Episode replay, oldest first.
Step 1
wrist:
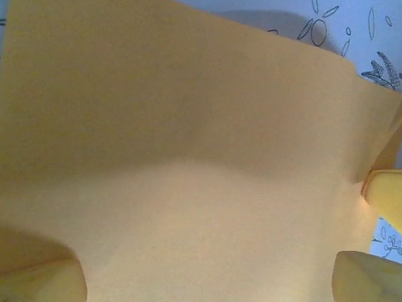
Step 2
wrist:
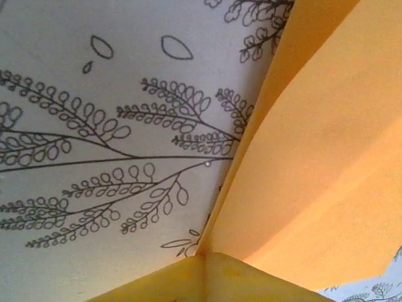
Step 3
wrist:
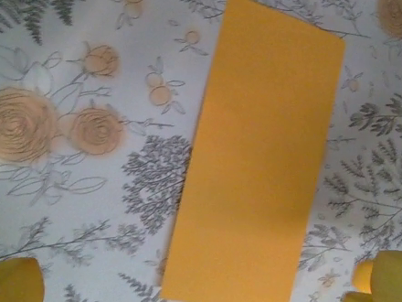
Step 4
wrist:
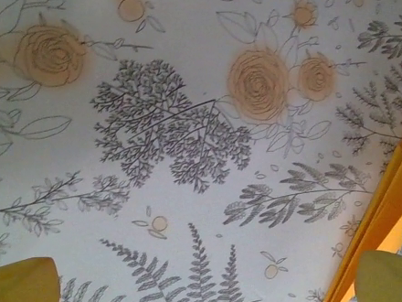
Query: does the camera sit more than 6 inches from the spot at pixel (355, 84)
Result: Yes.
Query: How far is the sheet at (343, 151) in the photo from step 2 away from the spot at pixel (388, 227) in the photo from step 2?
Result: About 2.2 inches.
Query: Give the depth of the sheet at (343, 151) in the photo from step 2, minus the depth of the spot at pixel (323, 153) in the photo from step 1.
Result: -2.0 inches.
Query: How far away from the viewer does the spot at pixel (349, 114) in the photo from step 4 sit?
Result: About 8.9 inches.
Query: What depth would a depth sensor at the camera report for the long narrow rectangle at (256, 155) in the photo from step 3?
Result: About 9.5 inches.
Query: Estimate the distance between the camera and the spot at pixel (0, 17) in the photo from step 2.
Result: About 1.9 inches.
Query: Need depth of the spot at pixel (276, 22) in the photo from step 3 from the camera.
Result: About 9.5 inches.
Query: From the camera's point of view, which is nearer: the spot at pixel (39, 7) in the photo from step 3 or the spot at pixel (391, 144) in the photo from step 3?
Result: The spot at pixel (39, 7) in the photo from step 3.
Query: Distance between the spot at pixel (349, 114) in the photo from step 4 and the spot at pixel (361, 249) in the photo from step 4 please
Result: About 3.4 inches.
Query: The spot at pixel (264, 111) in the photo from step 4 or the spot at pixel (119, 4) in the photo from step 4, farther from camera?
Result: The spot at pixel (264, 111) in the photo from step 4.
